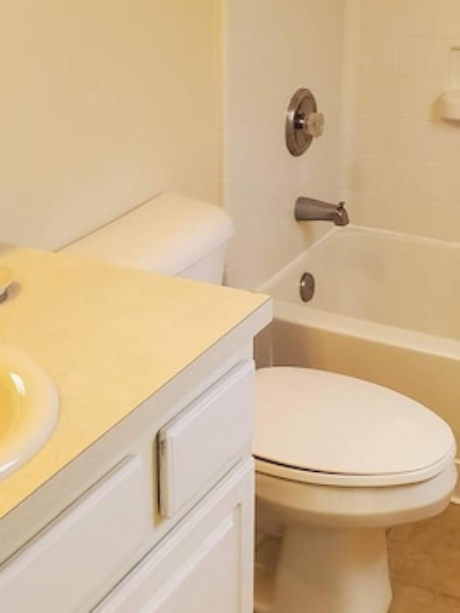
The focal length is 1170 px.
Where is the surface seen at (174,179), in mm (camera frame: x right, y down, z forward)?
(-117, -265, 2434)

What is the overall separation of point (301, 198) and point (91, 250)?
1.03 meters

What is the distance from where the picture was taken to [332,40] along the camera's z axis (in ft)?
10.1

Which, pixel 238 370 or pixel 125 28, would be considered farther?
pixel 125 28

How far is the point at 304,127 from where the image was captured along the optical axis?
289cm

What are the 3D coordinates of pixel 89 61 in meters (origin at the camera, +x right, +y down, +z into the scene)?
(-0.25, -0.44, 2.09)

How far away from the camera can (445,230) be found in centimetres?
326

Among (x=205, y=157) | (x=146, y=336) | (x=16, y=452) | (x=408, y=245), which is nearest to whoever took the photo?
(x=16, y=452)

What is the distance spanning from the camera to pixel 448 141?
3170mm

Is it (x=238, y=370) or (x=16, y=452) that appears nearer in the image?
(x=16, y=452)

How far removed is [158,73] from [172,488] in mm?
1063

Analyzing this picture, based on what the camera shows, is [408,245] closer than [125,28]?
No

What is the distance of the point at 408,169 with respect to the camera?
3250mm

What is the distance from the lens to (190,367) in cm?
147

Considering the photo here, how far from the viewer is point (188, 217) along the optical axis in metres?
2.26

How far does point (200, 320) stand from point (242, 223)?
1.16 meters

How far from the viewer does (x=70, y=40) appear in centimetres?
202

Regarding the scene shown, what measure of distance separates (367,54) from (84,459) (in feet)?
7.07

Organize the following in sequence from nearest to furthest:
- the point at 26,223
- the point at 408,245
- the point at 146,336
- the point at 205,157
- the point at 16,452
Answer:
the point at 16,452, the point at 146,336, the point at 26,223, the point at 205,157, the point at 408,245

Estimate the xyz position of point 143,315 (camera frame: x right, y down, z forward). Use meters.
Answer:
(-0.12, 0.01, 1.59)

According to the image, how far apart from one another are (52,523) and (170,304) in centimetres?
44

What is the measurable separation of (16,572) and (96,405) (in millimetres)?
230

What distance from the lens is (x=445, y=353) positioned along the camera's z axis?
2661 millimetres
